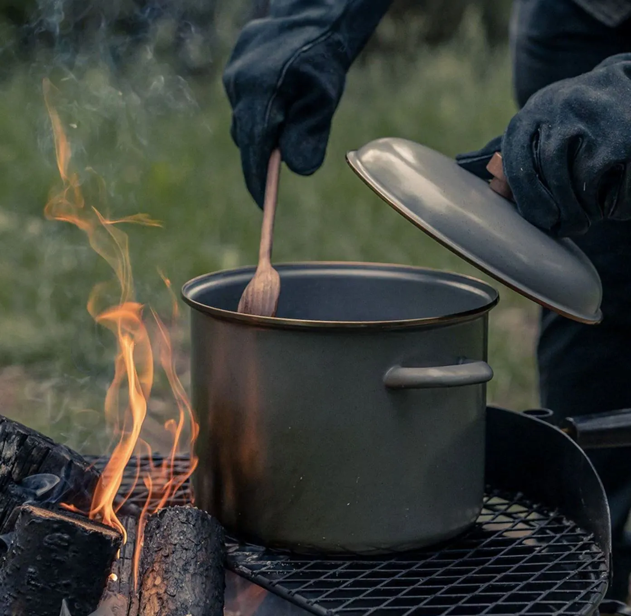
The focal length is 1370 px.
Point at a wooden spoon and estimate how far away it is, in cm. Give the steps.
Position in the image: (264, 270)
Edge pixels: (259, 316), (275, 149)
Span in the image = sqrt((275 - 259)^2 + (316 - 149)^2) = 168 px
True span: about 14.4 cm
Depth = focal length * true span / span in the image = 1370 * 14.4 / 168 = 117.4 cm
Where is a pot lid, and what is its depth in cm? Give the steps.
Position in the image: (481, 226)
Edge pixels: (363, 147), (600, 311)
Span in the image = sqrt((600 - 363)^2 + (311 - 147)^2) = 288 px
True span: about 22.7 cm
Depth = focal length * true span / span in the image = 1370 * 22.7 / 288 = 108.0 cm
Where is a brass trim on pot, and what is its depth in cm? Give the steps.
Position in the image: (337, 324)
Edge pixels: (183, 299), (497, 304)
Span in the image = sqrt((497 - 183)^2 + (304 - 299)^2) = 314 px
True span: about 24.3 cm
Depth = focal length * true span / span in the image = 1370 * 24.3 / 314 = 106.0 cm
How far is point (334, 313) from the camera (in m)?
1.281
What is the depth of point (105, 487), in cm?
116.9
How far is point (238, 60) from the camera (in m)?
1.262
